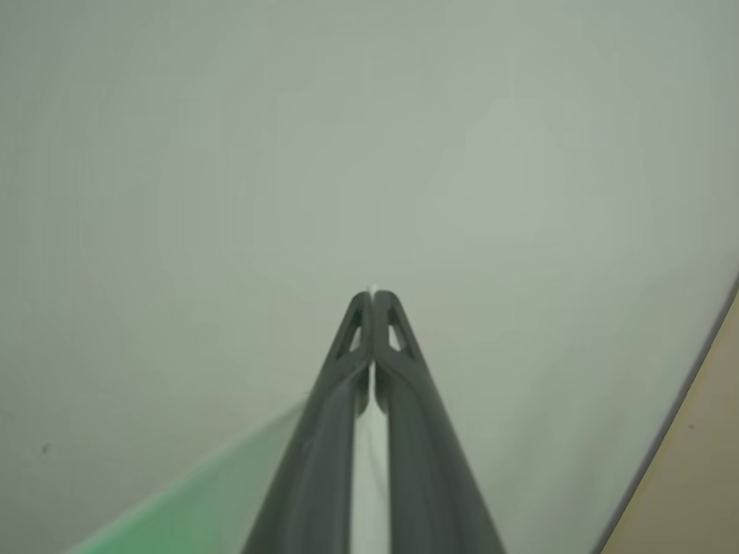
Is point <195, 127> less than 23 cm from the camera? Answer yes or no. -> No.
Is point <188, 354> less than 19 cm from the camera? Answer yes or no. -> No.
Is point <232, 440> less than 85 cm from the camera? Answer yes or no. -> Yes.
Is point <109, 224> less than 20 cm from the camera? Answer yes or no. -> No.
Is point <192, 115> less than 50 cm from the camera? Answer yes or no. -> Yes.
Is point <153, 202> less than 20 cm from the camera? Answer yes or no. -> No.
